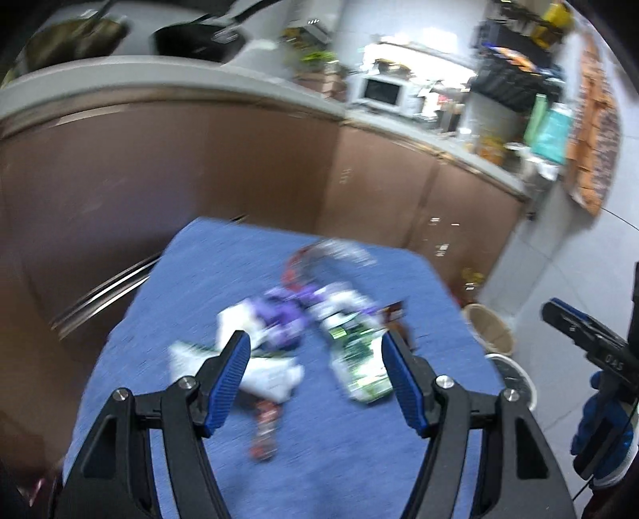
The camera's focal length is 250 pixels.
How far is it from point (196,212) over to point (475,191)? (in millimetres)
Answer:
Approx. 1042 mm.
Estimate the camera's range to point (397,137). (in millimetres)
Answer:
Approx. 908 mm.
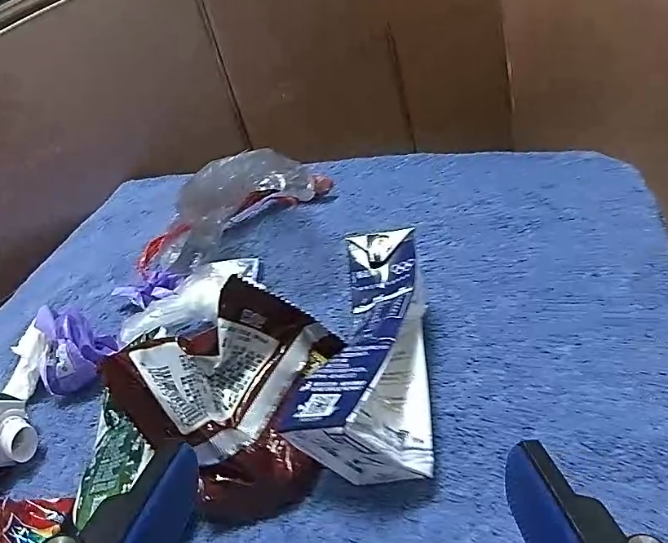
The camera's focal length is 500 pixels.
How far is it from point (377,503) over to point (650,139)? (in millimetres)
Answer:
Approx. 881 mm.
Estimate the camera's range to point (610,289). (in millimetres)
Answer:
Approx. 259 mm.
